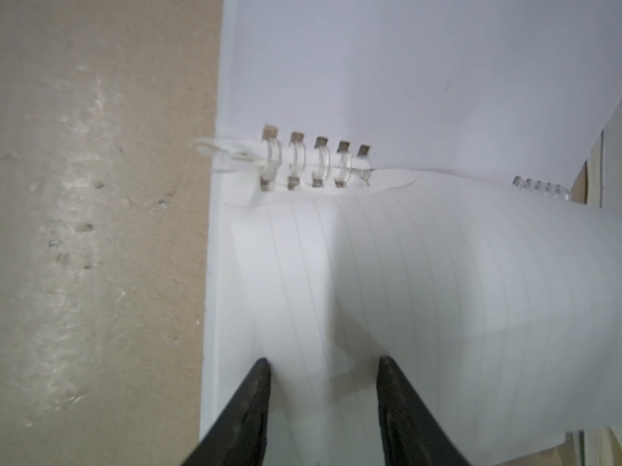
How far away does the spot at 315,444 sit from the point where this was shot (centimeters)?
9.4cm.
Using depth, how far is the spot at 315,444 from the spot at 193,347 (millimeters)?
59mm.
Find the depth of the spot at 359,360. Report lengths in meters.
0.089m.
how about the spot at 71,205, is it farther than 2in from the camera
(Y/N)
Y.
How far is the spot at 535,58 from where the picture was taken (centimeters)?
12.8cm.
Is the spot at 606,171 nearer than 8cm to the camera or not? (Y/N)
N.
